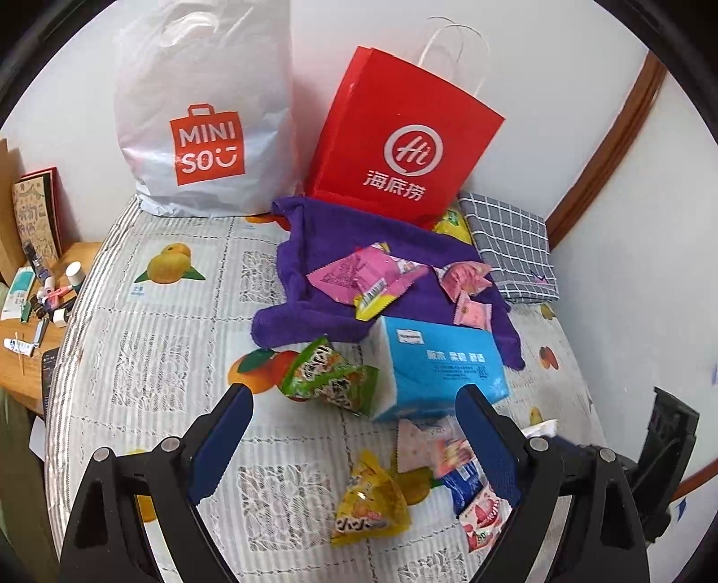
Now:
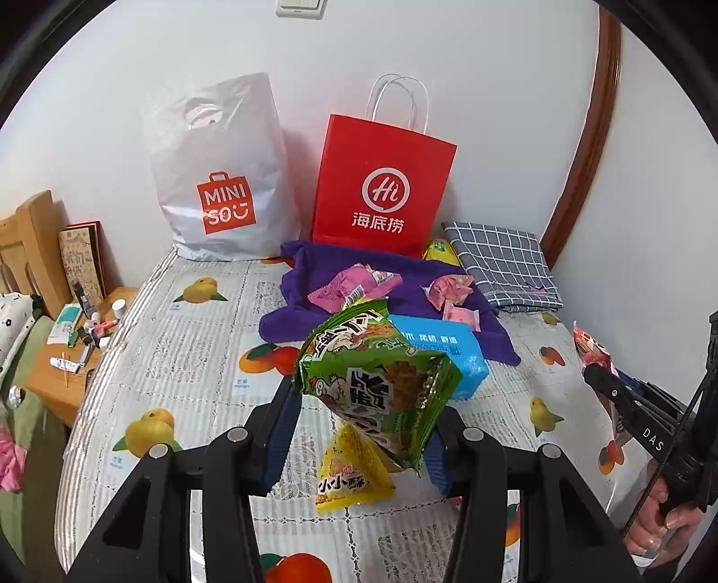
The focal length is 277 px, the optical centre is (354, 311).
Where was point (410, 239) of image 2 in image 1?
[427, 209]
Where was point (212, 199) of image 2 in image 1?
[189, 140]
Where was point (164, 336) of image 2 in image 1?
[126, 338]
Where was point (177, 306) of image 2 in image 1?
[140, 290]
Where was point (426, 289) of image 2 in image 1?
[439, 272]
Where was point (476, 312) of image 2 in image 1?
[488, 306]
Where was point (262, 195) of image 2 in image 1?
[258, 138]
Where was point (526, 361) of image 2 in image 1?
[527, 365]
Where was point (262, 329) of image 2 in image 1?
[256, 331]
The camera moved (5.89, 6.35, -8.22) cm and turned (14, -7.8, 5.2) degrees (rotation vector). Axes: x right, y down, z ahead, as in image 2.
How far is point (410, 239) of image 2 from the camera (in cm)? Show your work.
Same point in image 1: (427, 209)
Lens distortion: too large to triangulate
Estimated depth ≈ 51.6 cm
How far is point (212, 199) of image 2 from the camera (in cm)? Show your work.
Same point in image 1: (189, 140)
Lens distortion: too large to triangulate
Estimated depth ≈ 37.9 cm
